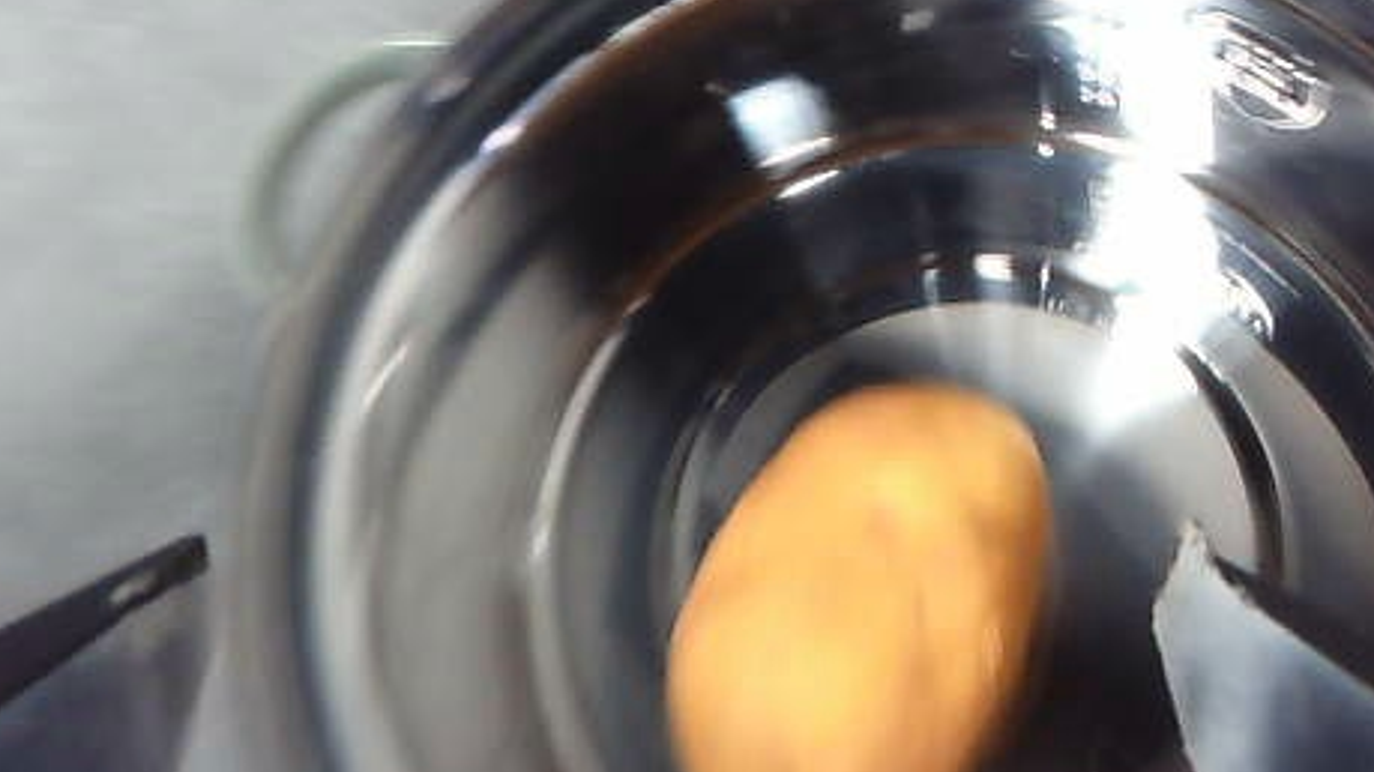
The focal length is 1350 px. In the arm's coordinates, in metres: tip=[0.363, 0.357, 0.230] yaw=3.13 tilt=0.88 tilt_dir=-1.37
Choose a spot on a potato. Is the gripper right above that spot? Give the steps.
Potato: at (860, 617)
Where the gripper would land: (838, 752)
Error right in the image: about 0.005 m
Error up in the image: about 0.021 m
Image right, in the arm's axes = (cos(yaw), sin(yaw)) = (cos(3.13), sin(3.13)) = (-1.000, 0.012)
Image up, in the arm's axes = (-sin(yaw), cos(yaw)) = (-0.012, -1.000)
Move = error right * image right + error up * image up = 0.005 * (-1.000, 0.012) + 0.021 * (-0.012, -1.000) = (-0.005, -0.021) m
Target = tip + move = (0.363, 0.357) + (-0.005, -0.021) = (0.358, 0.336) m
Distance to move = sqrt((-0.005)^2 + (-0.021)^2) = 0.022 m
Lined up (within 0.02 m)? 0.022 >= 0.02, so no
